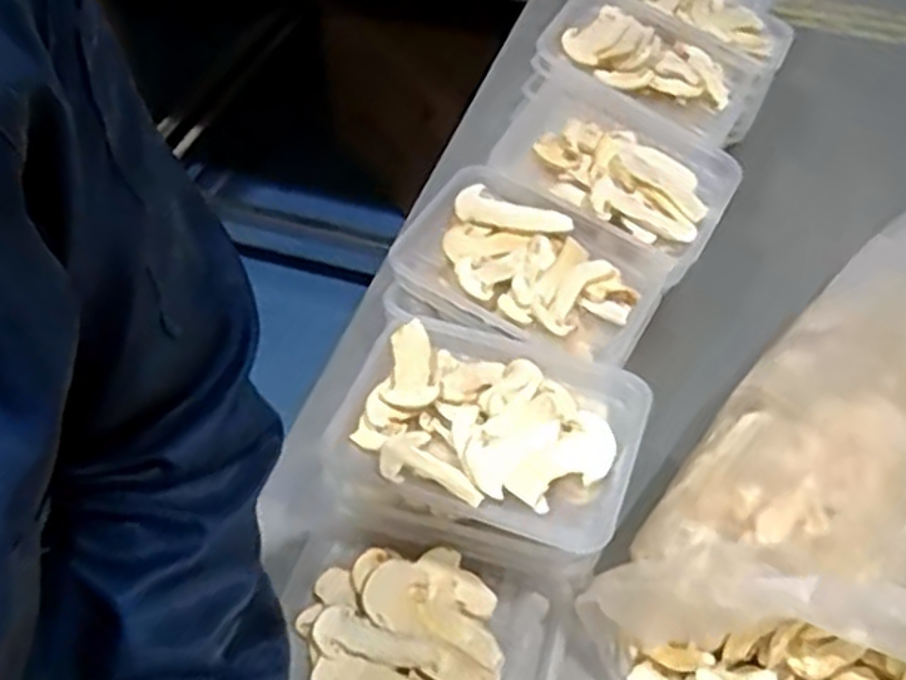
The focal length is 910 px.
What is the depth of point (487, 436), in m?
0.566
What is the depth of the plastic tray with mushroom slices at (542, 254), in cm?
69.1
